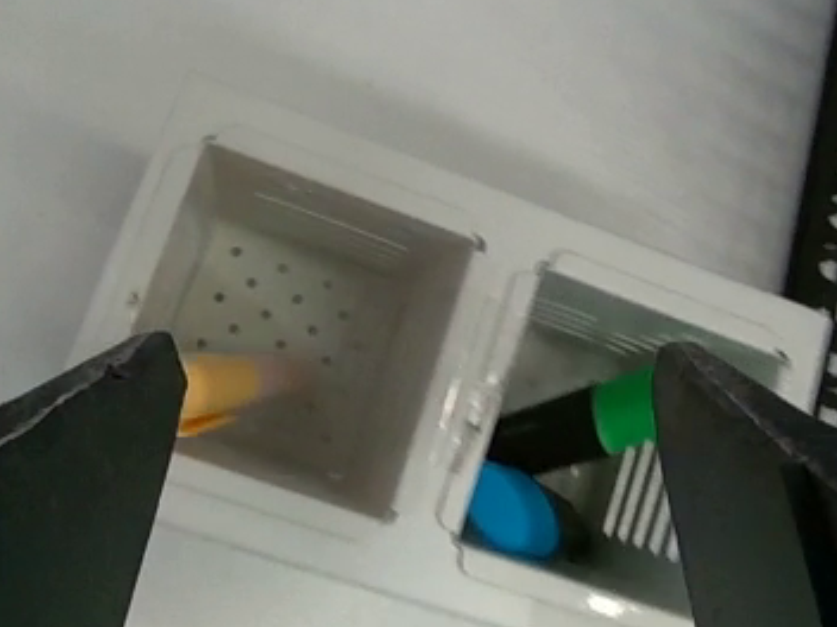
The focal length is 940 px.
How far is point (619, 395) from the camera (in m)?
0.291
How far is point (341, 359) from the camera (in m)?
0.334
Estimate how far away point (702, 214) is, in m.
0.405
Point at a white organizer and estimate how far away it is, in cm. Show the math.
Pixel: (445, 305)
Endpoints: (364, 585), (509, 198)
Span in pixels = sqrt((509 - 364)^2 + (585 - 198)^2) = 413 px
Actual span: about 10.4 cm
Distance = focal length * actual span / span in pixels = 940 * 10.4 / 413 = 23.7 cm
